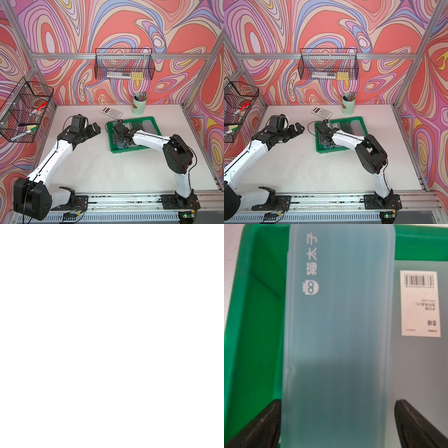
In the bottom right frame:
### Shift needed to aim at the grey case at pixel (426, 369), excluding any forward motion in metres? Roughly is fine. Leave out the unit. Use signs: + is right and up.
+0.08, +0.01

### The blue pencil case at pixel (337, 330) is the target. How far do I shift sideways and vertically to align in metres? Roughly is fine. Leave out the unit. Count right and up as positive.
-0.01, +0.05

### How far ahead of your fingertips is the grey case at pixel (426, 369), counting only the way the gripper faces in metres? Roughly is fine. Leave out the unit.
0.03

### For this image, determine the depth of the blue pencil case at pixel (337, 330). Answer in metres. Roughly is fine. Leave out the unit.
0.09

